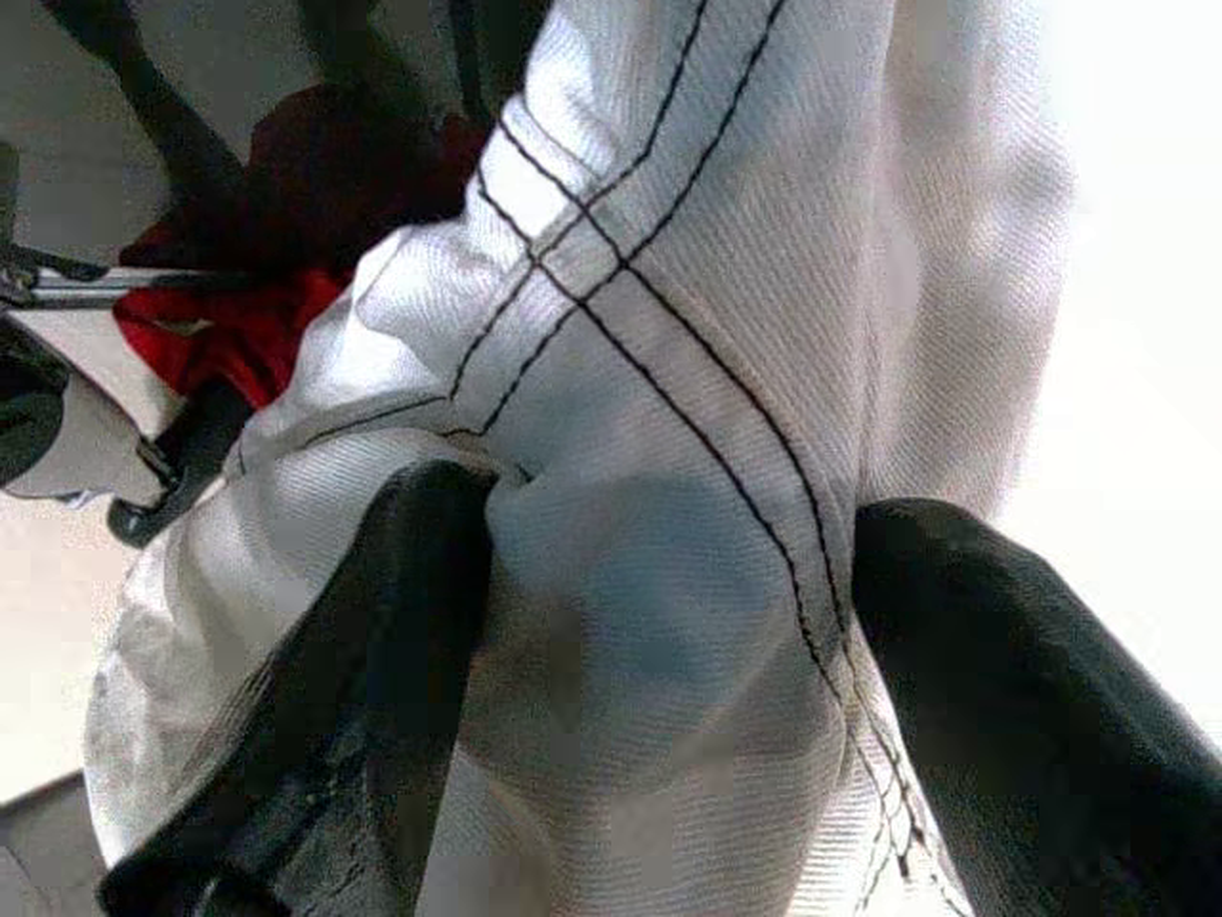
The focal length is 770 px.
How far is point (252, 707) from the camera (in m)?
0.061
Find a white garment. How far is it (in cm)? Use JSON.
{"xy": [787, 329], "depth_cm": 7.9}
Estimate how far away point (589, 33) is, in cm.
8.0
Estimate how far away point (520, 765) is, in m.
0.090
